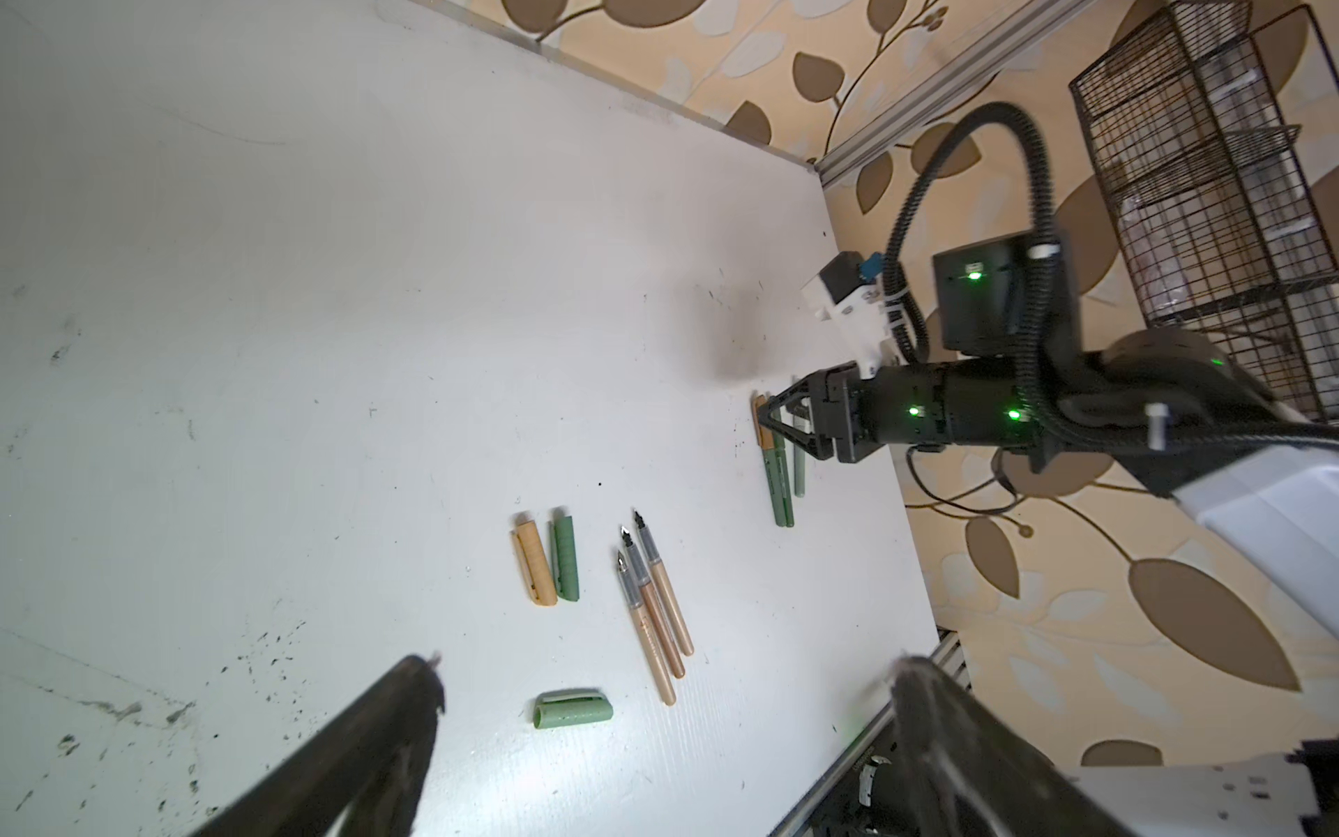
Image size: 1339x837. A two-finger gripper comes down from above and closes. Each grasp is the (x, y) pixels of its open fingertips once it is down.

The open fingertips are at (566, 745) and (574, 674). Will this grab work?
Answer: Yes

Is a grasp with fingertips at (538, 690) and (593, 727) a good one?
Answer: No

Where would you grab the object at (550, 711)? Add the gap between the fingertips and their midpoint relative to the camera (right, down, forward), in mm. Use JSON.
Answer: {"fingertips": [[568, 740], [574, 677]], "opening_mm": 37, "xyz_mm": [-68, 192, 330]}

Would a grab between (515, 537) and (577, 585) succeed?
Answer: No

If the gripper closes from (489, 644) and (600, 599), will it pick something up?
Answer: No

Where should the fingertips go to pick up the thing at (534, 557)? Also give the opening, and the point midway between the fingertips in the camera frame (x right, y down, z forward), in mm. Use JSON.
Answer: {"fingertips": [[508, 572], [583, 552]], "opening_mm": 59, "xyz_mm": [-88, 99, 342]}

